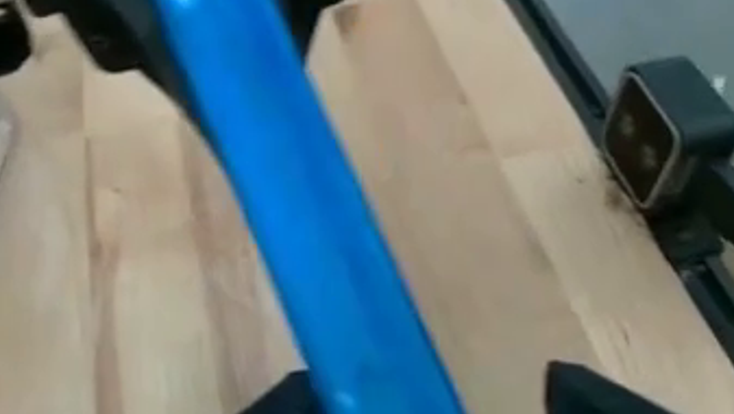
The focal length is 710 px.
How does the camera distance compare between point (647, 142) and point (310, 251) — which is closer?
point (310, 251)

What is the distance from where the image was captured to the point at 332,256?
0.274 ft

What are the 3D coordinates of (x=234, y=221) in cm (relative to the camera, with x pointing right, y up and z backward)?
(-6.0, -0.7, -31.9)

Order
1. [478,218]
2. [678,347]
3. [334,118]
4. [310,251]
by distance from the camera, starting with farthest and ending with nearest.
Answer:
[334,118] → [478,218] → [678,347] → [310,251]

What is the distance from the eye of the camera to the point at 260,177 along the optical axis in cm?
8.7

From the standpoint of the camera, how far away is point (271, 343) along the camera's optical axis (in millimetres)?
279

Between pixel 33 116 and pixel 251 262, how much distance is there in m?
0.162

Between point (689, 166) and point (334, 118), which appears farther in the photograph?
point (334, 118)

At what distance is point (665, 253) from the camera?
0.939 feet

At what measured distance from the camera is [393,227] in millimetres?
309

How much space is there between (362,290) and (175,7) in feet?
0.150

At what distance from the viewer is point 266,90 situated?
0.090 m

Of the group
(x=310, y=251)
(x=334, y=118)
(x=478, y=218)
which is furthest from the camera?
(x=334, y=118)

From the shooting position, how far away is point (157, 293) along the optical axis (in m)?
0.298

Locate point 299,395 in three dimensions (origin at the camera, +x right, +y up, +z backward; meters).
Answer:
(-0.009, -0.025, -0.091)

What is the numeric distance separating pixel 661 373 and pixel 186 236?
0.672 ft

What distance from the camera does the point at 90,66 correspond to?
397mm

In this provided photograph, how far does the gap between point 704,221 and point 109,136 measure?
281 millimetres

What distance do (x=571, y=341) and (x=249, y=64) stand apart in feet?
0.698

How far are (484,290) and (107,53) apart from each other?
0.554 ft

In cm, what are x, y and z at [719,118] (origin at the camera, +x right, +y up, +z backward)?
(13.1, 3.2, -26.3)

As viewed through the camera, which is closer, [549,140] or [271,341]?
[271,341]

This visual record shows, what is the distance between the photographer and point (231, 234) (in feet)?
1.033
